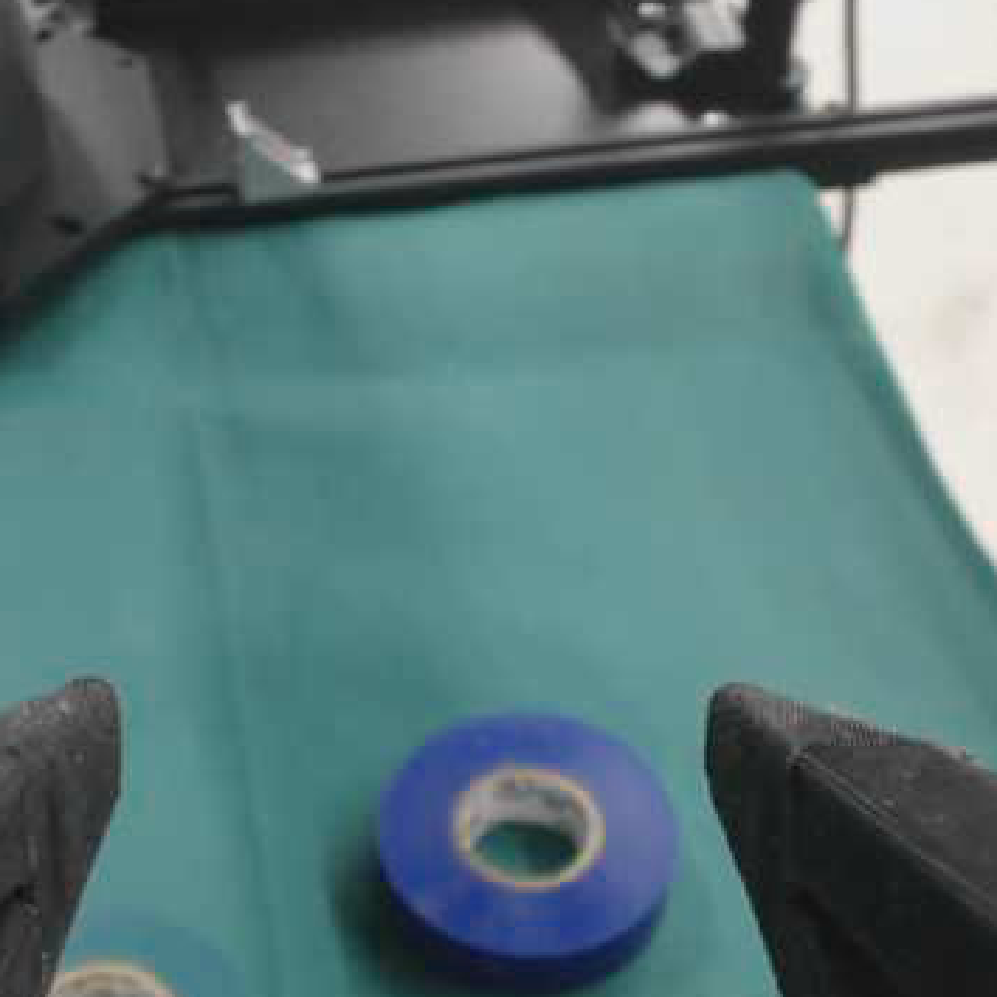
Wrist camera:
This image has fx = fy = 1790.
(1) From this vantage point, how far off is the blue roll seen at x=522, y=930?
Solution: In this image, the depth of the blue roll seen at x=522, y=930 is roughly 44.1 centimetres.
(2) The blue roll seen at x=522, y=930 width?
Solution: The real width of the blue roll seen at x=522, y=930 is roughly 7.5 centimetres.
